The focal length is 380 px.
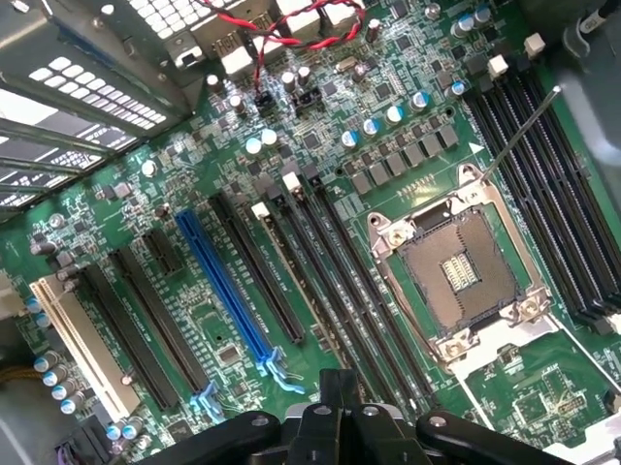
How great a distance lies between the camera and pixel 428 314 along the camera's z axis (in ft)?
0.70

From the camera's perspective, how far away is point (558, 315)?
0.21 metres

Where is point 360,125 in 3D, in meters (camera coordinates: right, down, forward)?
(0.027, -0.060, 0.204)

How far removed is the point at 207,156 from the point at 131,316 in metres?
0.10

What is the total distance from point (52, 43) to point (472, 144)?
188 millimetres

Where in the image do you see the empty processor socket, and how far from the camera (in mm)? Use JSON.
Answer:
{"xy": [464, 273], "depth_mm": 212}

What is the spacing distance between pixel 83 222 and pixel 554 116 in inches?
10.18

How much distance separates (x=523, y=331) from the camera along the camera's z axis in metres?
0.20

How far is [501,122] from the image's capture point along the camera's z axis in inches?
7.91

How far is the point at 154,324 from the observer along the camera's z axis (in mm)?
203

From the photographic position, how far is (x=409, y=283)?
212 millimetres

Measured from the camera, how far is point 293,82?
7.65 inches

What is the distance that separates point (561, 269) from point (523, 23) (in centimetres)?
13.4

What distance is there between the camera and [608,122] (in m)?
0.19

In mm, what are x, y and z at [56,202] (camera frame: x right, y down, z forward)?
(-138, -19, 207)

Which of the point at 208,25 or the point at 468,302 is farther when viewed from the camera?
the point at 468,302

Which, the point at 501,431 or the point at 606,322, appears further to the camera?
the point at 501,431
